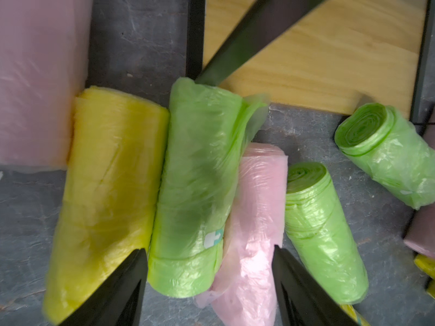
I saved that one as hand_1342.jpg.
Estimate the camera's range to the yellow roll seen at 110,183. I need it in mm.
approximately 99 millimetres
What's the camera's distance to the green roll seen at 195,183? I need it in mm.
approximately 114 millimetres
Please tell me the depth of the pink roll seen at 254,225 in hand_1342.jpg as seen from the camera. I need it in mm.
approximately 138 millimetres
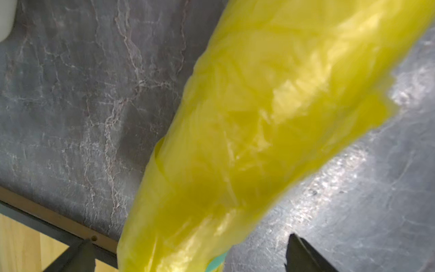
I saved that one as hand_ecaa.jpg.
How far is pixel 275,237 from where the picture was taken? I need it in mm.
approximately 143 millimetres
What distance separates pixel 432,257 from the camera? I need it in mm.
approximately 133 millimetres
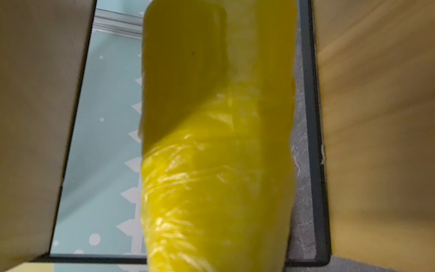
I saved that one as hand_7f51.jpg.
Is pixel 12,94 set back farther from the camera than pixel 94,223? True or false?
false
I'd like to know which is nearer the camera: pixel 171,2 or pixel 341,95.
pixel 171,2
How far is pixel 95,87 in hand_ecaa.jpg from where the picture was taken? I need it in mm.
approximately 123 millimetres
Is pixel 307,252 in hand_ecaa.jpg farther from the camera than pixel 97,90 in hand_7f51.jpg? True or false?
false
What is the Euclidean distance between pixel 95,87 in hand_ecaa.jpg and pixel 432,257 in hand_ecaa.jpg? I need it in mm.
approximately 197 millimetres
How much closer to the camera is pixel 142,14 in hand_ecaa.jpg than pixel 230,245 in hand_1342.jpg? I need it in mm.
36 millimetres
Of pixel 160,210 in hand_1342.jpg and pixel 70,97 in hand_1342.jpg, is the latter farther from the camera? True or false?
false
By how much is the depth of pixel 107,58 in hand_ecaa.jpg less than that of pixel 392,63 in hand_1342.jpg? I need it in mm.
101 millimetres
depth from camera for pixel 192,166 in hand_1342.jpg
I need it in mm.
approximately 113 millimetres
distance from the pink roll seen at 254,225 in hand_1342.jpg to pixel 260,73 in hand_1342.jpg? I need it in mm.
approximately 122 millimetres
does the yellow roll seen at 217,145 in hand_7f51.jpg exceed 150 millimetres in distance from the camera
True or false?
false
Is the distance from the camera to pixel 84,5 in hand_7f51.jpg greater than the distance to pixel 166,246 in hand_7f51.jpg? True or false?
true
